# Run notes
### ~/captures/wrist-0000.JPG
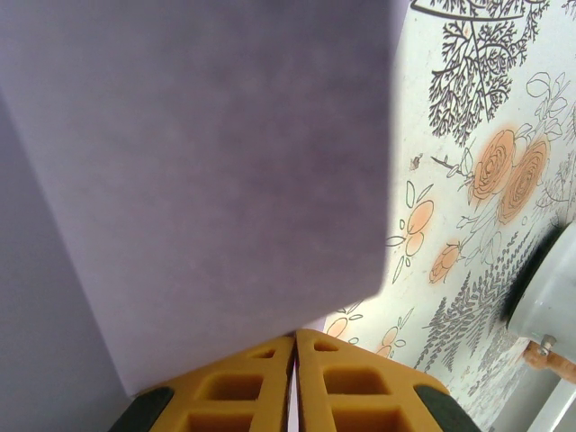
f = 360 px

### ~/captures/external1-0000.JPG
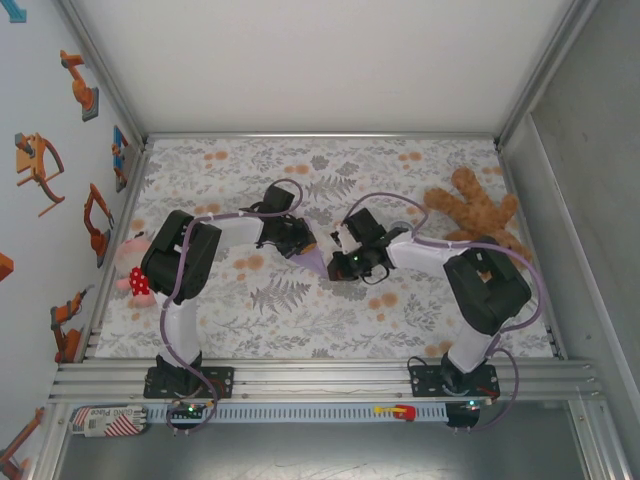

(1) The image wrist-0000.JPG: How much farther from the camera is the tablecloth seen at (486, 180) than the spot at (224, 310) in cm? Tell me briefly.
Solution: Approximately 5.2 centimetres.
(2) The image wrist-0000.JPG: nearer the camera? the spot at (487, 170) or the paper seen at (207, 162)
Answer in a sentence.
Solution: It's the paper seen at (207, 162).
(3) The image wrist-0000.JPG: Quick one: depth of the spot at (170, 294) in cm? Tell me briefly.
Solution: Estimated at 6.7 centimetres.
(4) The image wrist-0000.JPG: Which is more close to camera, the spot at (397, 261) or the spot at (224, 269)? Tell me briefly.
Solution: The spot at (224, 269).
